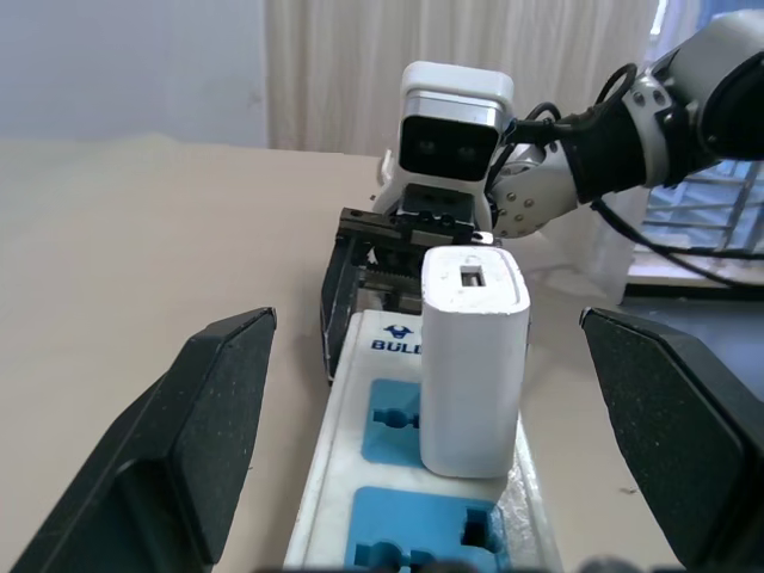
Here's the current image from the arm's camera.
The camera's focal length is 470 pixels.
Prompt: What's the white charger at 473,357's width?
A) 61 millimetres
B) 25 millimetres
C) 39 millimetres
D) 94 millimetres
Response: B)

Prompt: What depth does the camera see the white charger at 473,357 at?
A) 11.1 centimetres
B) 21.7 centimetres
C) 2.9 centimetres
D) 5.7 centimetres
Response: A)

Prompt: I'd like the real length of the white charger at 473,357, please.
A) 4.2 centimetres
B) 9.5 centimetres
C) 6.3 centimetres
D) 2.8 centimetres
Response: C)

